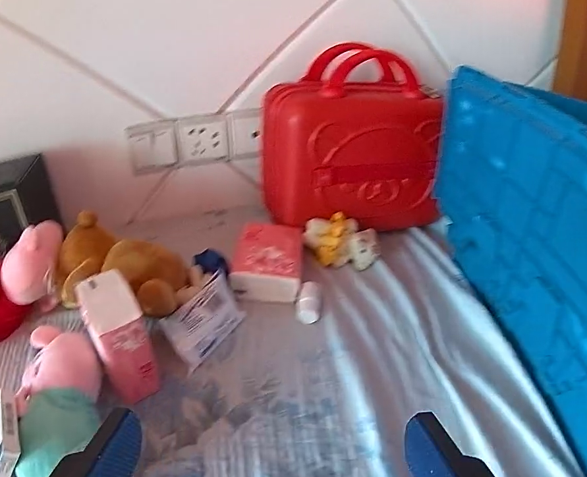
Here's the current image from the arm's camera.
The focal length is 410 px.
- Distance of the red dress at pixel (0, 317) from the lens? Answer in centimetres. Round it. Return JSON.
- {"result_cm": 40}
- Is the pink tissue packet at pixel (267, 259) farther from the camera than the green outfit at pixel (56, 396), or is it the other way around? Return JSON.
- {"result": "pink tissue packet"}
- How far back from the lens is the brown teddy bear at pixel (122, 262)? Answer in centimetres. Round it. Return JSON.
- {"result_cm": 42}
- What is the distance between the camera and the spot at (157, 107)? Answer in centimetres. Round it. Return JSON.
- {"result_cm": 56}
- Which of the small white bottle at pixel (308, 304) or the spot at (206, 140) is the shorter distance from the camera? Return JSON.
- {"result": "small white bottle at pixel (308, 304)"}
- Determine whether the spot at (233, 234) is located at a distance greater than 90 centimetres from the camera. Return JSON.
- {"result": false}
